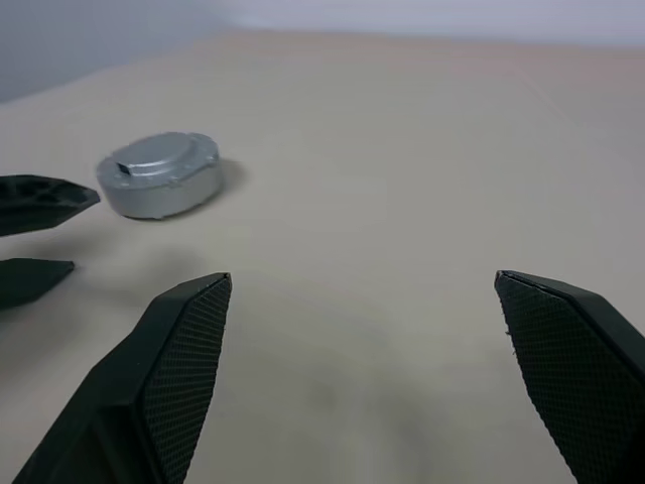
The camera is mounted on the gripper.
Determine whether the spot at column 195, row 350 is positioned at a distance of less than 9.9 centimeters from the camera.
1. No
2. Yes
2
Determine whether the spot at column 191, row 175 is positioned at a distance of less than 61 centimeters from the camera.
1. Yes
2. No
1
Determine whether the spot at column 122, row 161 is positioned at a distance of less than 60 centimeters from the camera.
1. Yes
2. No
1
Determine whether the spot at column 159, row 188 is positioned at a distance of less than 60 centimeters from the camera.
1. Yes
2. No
1
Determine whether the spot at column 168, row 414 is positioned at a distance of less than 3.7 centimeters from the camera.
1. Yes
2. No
2
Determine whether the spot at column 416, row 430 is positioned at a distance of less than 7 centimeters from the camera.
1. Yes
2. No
2
